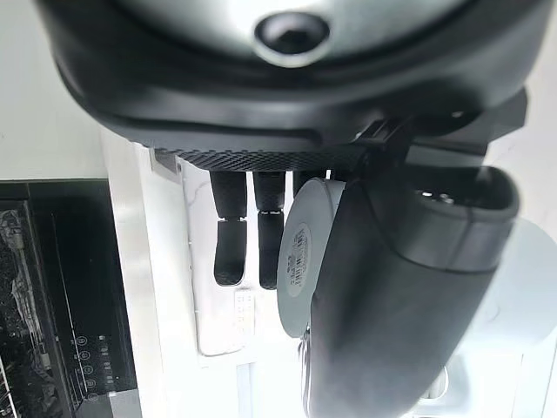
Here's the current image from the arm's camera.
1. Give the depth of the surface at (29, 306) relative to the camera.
363 millimetres
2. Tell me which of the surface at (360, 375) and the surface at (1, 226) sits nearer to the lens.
the surface at (360, 375)
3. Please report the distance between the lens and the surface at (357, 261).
62 millimetres
